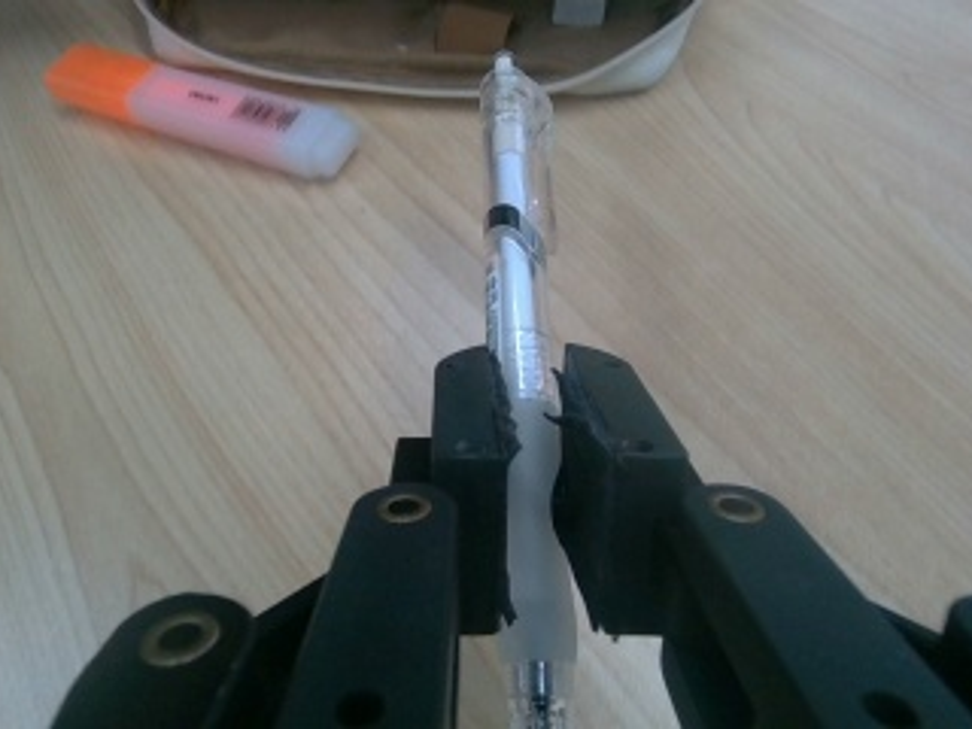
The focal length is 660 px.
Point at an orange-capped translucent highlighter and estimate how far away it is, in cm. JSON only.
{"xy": [293, 135], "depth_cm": 21.2}
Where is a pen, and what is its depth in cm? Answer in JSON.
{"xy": [539, 639], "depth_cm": 8.4}
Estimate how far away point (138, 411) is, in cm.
18.1
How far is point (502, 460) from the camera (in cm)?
7.2
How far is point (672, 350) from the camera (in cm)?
17.8
